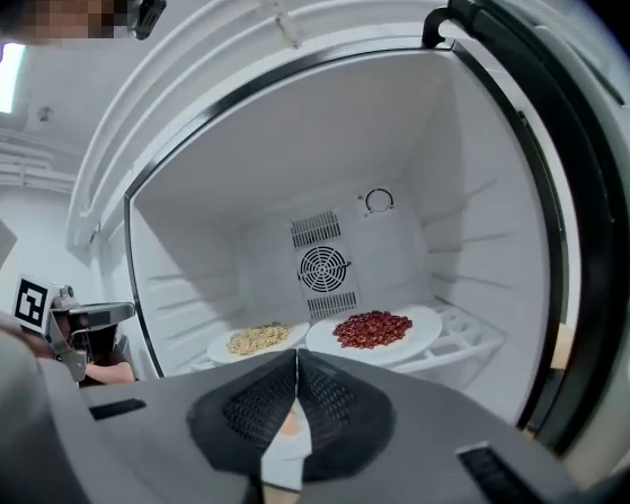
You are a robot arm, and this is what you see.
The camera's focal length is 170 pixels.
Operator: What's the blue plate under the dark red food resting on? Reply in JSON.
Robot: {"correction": "the plate is white, not blue", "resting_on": "a white slatted shelf"}
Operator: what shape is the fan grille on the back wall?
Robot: round
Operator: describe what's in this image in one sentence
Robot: A wrist or gripper camera looks into an open white fridge holding two plates of food, one red and one pale, with dark gripper fingers in the foreground.
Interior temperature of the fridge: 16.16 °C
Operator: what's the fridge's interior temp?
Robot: 16.16 °C
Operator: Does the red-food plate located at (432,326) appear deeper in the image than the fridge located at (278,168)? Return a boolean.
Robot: false
